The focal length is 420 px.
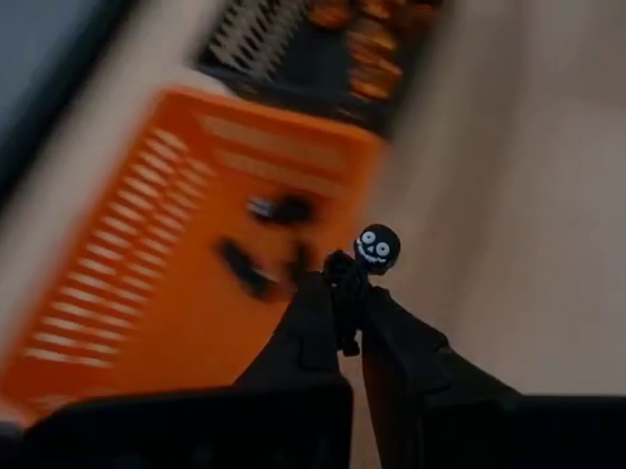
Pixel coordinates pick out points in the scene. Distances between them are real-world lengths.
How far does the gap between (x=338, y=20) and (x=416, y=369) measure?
25.5cm

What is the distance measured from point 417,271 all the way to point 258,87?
0.386 ft

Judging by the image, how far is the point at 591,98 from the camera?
21.6 cm

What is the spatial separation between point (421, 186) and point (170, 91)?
0.132m

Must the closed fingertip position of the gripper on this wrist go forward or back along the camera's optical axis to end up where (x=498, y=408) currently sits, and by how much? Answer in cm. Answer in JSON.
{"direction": "back", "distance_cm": 6.9}

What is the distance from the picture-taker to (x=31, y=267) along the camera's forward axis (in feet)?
0.831

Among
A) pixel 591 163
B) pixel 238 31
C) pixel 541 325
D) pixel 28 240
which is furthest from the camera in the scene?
pixel 28 240

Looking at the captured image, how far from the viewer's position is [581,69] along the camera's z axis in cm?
22.4

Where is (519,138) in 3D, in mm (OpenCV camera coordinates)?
(109, -50, 217)

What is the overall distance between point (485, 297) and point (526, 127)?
9.6 centimetres

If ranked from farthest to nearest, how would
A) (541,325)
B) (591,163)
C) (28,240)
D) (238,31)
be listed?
1. (28,240)
2. (238,31)
3. (591,163)
4. (541,325)

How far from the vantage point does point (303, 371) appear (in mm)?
64

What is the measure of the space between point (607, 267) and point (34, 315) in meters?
0.247

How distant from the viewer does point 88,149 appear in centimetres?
27.9

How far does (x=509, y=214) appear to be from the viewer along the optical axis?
8.01 inches

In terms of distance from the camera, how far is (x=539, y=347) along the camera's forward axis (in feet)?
0.588

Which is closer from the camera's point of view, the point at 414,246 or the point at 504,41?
the point at 414,246

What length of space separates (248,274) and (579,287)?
15.5cm

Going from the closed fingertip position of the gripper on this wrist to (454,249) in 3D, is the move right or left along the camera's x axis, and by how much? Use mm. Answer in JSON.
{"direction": "right", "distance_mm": 54}

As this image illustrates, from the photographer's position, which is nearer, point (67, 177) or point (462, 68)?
point (462, 68)

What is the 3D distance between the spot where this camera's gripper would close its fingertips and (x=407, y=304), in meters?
0.095

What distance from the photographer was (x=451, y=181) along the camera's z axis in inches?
8.52

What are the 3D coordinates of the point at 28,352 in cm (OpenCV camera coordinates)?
(-11.5, 4.8, 17.5)

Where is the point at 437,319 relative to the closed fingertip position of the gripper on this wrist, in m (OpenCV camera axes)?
(0.043, 0.020, 0.084)

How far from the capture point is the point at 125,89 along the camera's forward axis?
0.960 ft

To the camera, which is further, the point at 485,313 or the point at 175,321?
the point at 175,321

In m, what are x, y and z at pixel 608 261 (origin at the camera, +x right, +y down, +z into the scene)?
(0.135, 0.012, 0.185)
